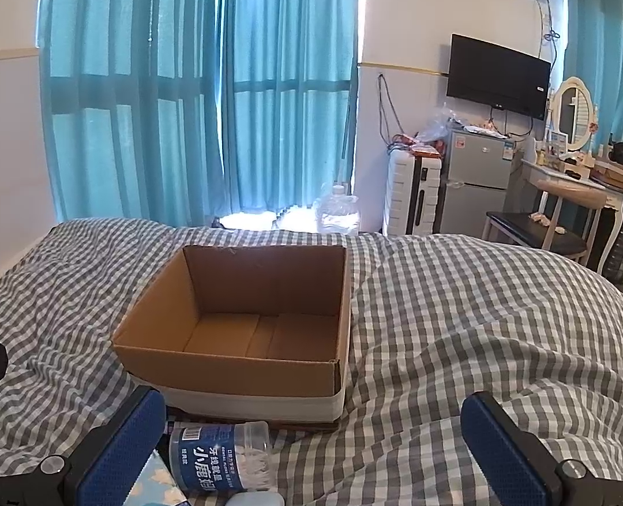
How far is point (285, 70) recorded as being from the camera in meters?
2.225

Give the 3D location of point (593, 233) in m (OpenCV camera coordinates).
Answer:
(1.443, -0.143, 1.403)

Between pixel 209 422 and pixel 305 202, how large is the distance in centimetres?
233.4

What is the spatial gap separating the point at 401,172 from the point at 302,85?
3.130 ft

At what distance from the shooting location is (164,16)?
1.351m

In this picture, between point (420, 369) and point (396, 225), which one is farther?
point (396, 225)

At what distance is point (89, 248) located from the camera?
664 millimetres

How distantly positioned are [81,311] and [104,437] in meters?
0.530

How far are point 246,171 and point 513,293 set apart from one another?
91.84 inches

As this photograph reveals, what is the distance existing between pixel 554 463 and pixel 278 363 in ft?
0.779

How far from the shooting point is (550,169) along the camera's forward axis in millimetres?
1855

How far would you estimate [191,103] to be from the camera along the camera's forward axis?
1823 mm

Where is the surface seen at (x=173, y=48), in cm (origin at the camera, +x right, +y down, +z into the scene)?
(-69.9, -106.4, 150.6)

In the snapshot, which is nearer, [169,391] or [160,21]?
[169,391]

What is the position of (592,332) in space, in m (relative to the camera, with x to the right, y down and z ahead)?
(0.337, 0.085, 0.320)

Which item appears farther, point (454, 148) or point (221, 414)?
point (454, 148)

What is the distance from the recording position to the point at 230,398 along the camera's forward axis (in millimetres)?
302

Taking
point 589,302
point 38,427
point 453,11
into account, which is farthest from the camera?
point 453,11

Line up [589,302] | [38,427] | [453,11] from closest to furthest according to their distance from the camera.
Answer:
[38,427] → [589,302] → [453,11]

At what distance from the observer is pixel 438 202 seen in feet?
6.696

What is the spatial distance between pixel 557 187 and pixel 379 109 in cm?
130.7

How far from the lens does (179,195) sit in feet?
6.012

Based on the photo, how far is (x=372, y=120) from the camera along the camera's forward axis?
225.0 cm
